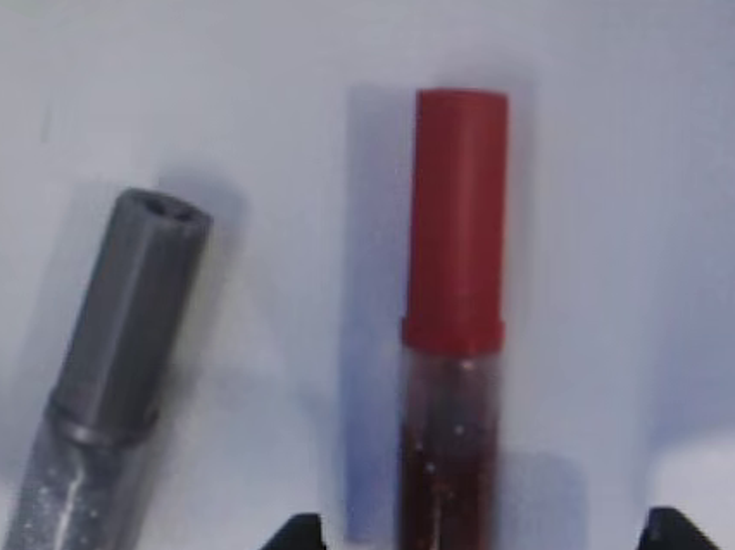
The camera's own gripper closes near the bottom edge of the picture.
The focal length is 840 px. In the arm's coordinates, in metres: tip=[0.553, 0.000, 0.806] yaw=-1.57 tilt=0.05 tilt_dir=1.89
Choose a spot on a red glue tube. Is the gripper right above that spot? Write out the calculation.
Red glue tube: pixel (452, 333)
Where the gripper would land: (477, 534)
Offset right in the picture ≈ -0.003 m
Offset up in the picture ≈ 0.031 m
Picture right, in the arm's axes = (cos(yaw), sin(yaw)) = (cos(-1.57), sin(-1.57)) = (0.001, -1.000)
Picture up, in the arm's axes = (-sin(yaw), cos(yaw)) = (1.000, 0.001)
Move = offset right × picture right + offset up × picture up = -0.003 × (0.001, -1.000) + 0.031 × (1.000, 0.001) = (0.031, 0.003) m
New position = tip + move = (0.553, 0.000) + (0.031, 0.003) = (0.584, 0.003) m
Distance to move = √(0.031² + 0.003²) = 0.031 m
Lined up (within 0.02 m)? 0.031 ≥ 0.02, so no
